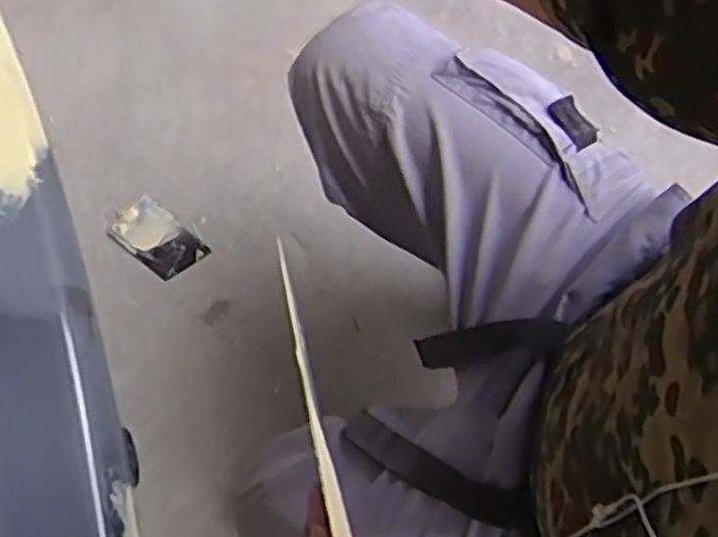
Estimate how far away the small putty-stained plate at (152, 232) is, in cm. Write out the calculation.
Edges: (122, 210), (190, 266)
True span ≈ 11.9 cm
Apparent span = √((190 − 122)² + (266 − 210)²) = 88 px
Focal length ≈ 780 px
Depth = focal length × true span ÷ apparent span = 780 × 11.9 ÷ 88 = 105.5 cm
